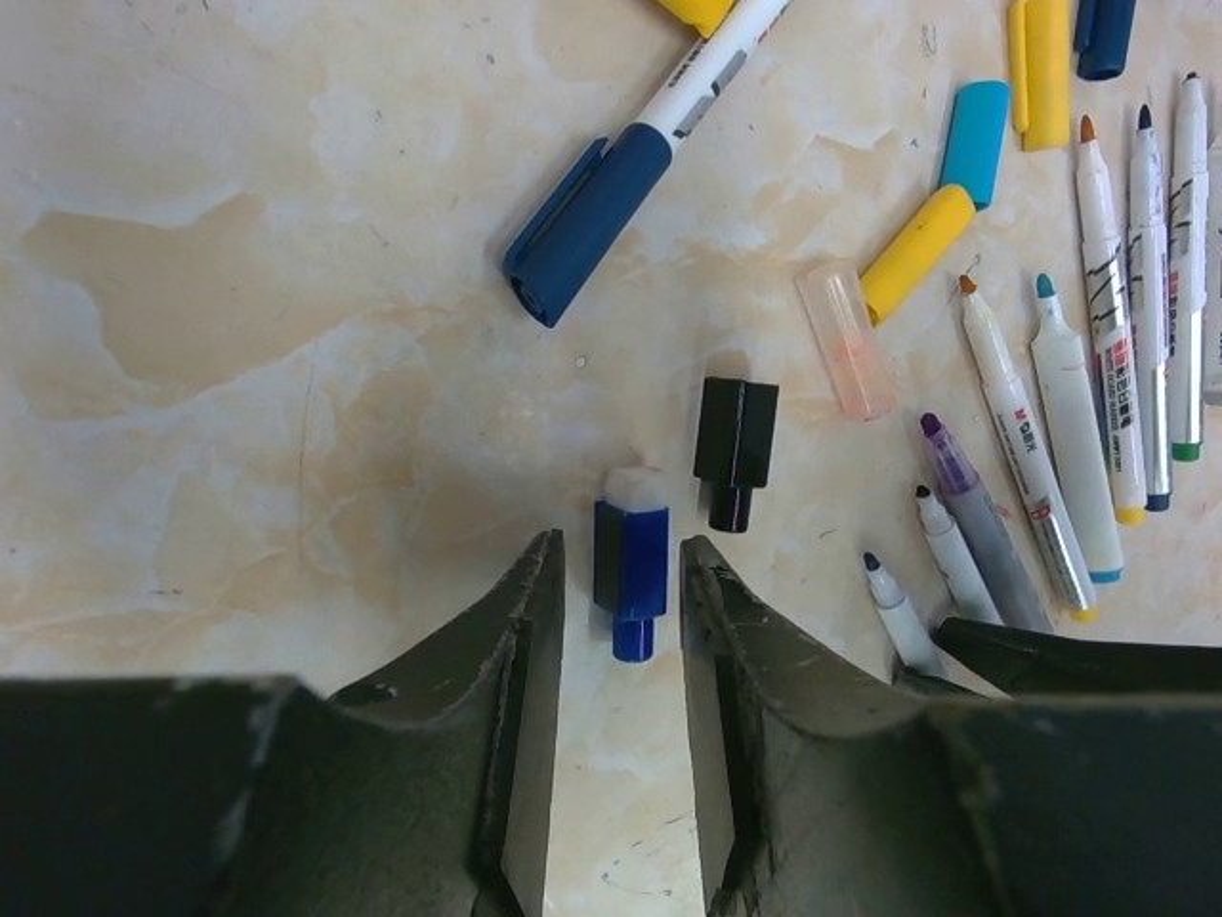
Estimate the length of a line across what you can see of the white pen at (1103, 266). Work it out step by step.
Real size ≈ 13.3 cm
Opposite edges: (1089, 118), (1129, 523)
Size in the image = √((1129 - 1089)² + (523 - 118)²) = 407 px
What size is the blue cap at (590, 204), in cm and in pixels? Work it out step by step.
Real size ≈ 4.1 cm
Opposite edges: (521, 302), (646, 126)
Size in the image = √((646 - 521)² + (302 - 126)²) = 216 px
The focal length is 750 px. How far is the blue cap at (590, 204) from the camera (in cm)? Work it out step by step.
Distance from the camera = focal length × real size / size in the image = 750 × 4.1 / 216 = 14.2 cm
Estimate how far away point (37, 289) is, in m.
0.106
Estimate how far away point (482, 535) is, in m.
0.146
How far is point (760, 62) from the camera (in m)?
0.161
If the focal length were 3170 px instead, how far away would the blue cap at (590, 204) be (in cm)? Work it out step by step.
Distance from the camera = focal length × real size / size in the image = 3170 × 4.1 / 216 = 60.2 cm
